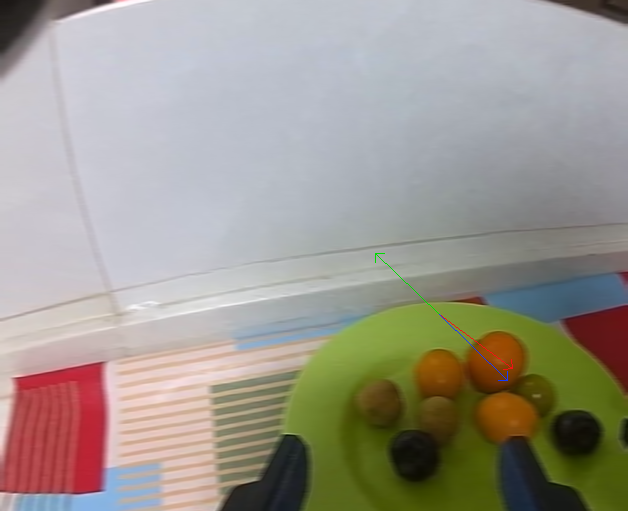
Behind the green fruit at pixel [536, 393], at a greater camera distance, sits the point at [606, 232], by 114 mm.
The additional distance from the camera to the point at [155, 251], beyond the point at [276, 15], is 62 mm.
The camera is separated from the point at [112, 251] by 283 mm.
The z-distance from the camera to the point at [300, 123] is 265 mm.
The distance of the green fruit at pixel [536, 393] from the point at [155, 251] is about 262 mm.
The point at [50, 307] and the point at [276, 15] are 247 mm apart.
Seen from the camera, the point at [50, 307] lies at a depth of 291 mm.
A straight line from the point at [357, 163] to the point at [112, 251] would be 173 mm long.
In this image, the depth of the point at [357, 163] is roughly 285 mm.
